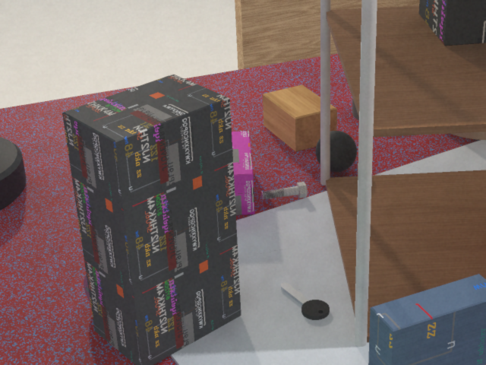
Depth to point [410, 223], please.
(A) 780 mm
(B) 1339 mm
(A) 780 mm
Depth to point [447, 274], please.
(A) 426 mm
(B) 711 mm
(B) 711 mm
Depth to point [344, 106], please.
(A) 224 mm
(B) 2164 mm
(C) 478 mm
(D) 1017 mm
(D) 1017 mm
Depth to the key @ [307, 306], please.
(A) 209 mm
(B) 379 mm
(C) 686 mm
(C) 686 mm
